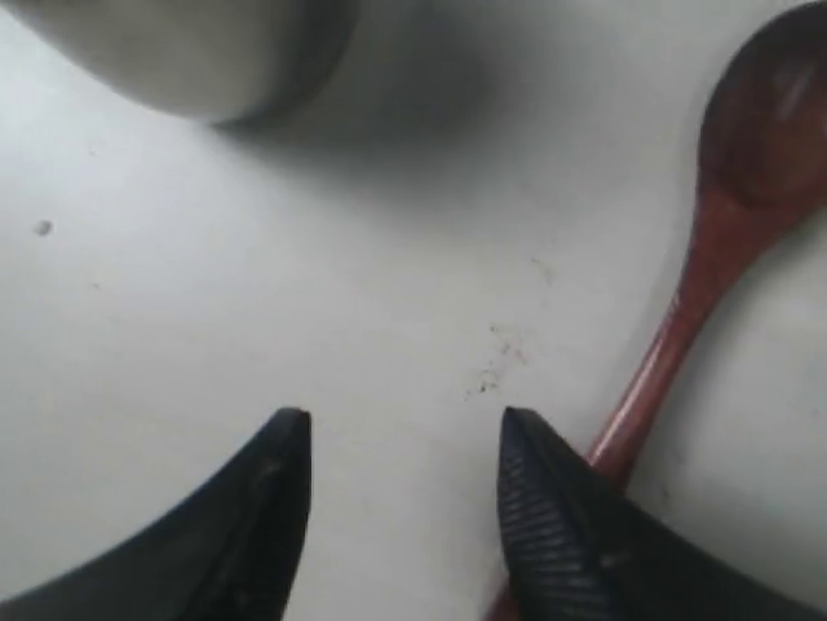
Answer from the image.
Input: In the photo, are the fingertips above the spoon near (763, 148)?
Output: no
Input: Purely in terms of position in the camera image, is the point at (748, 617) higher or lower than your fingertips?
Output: lower
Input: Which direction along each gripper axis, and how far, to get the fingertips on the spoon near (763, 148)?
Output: 8.2 cm to the right, 5.0 cm up, 4.7 cm forward
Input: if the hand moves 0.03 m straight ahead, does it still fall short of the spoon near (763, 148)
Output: yes
